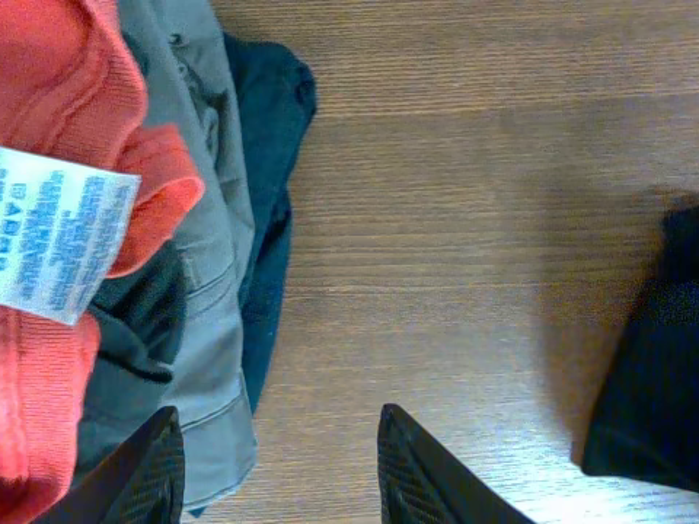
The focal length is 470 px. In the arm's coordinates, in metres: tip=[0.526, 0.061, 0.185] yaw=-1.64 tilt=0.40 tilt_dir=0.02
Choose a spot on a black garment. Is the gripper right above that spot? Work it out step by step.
Black garment: at (669, 427)
Going straight down, the gripper lands at: (294, 300)
Gap right in the image ≈ 0.217 m
Gap up in the image ≈ -0.069 m
Image right, in the arm's axes = (cos(yaw), sin(yaw)) = (cos(-1.64), sin(-1.64)) = (-0.069, -0.998)
Image up, in the arm's axes = (-sin(yaw), cos(yaw)) = (0.998, -0.069)
Move = gap right × image right + gap up × image up = 0.217 × (-0.069, -0.998) + (-0.069) × (0.998, -0.069) = (-0.084, -0.212) m
Goal = tip + move = (0.526, 0.061) + (-0.084, -0.212) = (0.442, -0.151) m
Length of the move = √((-0.084)² + (-0.212)²) = 0.228 m
Lined up (within 0.02 m)? 0.228 ≥ 0.02, so no
